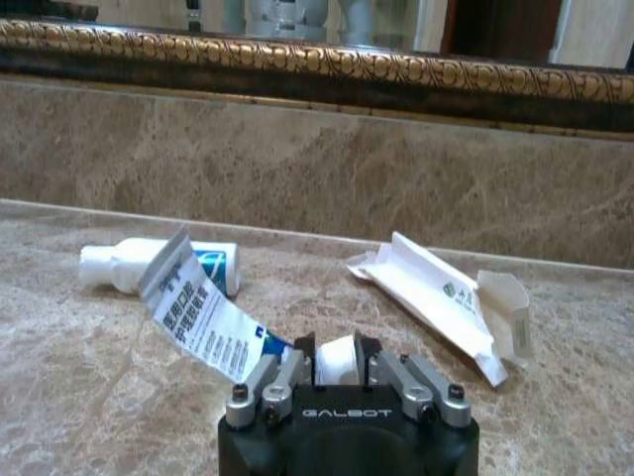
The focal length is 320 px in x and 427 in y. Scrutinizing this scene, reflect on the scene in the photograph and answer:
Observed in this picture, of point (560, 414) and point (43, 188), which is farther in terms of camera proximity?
point (43, 188)

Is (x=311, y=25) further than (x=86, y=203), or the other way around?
(x=311, y=25)

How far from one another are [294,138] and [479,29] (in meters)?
1.209

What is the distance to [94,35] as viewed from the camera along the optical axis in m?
0.387

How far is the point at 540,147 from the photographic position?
0.386m

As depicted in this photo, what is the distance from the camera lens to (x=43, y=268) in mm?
328

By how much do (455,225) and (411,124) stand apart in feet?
0.371

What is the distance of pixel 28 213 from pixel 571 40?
1000mm

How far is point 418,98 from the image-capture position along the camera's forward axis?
1.260 ft

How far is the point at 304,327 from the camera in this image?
28.2cm

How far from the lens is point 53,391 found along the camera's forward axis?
21.1cm

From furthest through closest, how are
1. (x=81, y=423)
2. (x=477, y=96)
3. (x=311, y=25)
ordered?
(x=311, y=25)
(x=477, y=96)
(x=81, y=423)

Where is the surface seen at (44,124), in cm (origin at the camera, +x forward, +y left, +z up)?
(42.8, 36.8, 12.0)

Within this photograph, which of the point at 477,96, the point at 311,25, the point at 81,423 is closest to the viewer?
the point at 81,423

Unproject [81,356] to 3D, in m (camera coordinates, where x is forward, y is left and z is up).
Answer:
(0.237, 0.176, -0.062)

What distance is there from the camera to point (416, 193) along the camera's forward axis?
0.410 m

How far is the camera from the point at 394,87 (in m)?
0.382

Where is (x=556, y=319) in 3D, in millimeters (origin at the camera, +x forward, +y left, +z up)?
(315, -233, -56)

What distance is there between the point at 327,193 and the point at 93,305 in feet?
0.873

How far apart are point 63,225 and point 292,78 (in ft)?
1.061

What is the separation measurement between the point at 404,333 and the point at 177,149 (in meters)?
0.332

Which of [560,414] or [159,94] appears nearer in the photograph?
[560,414]

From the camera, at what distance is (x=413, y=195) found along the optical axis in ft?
1.349
